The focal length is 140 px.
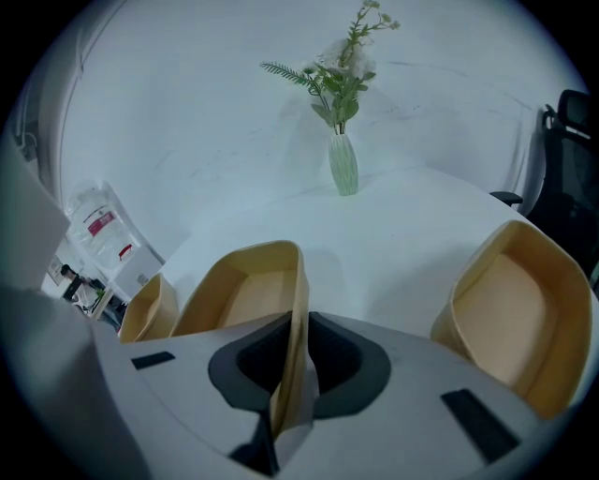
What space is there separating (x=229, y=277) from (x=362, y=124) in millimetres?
446

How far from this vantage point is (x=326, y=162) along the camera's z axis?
35.8cm

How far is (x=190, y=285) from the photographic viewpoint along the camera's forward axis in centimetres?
23.3

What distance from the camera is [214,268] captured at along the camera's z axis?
15.4 centimetres

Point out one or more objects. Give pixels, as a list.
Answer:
- thin wall (297, 337)

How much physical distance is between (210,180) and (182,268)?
286mm

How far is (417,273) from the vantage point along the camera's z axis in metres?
0.12

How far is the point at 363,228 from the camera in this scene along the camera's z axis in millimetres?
206

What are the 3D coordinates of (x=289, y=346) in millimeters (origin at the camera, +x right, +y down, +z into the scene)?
(-9, 74, 88)

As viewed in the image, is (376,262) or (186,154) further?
(186,154)

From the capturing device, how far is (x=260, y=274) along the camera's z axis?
16.8cm

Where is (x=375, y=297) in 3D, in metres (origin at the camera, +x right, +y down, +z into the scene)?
(0.070, 0.052, 0.120)

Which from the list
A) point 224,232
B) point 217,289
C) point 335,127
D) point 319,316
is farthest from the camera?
point 224,232

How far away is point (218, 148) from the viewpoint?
1.096 ft

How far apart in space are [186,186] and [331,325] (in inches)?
23.23

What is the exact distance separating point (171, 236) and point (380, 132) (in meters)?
0.92

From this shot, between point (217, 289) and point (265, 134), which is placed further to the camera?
point (265, 134)

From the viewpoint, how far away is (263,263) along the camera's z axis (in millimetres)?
160
